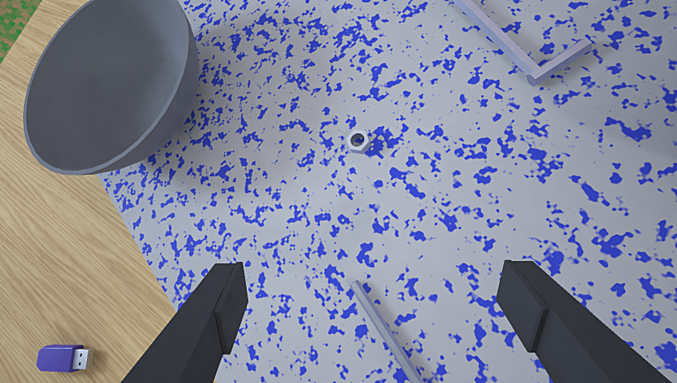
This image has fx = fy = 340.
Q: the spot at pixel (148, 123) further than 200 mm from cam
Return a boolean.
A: True
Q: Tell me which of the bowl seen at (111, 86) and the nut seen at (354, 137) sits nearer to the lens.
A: The nut
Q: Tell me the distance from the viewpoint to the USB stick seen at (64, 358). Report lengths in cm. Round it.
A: 23 cm
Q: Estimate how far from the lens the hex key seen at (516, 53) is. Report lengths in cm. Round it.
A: 19 cm
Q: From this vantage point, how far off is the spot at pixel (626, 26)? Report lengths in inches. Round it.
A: 7 in
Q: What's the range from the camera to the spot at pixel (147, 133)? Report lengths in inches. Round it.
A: 8 in
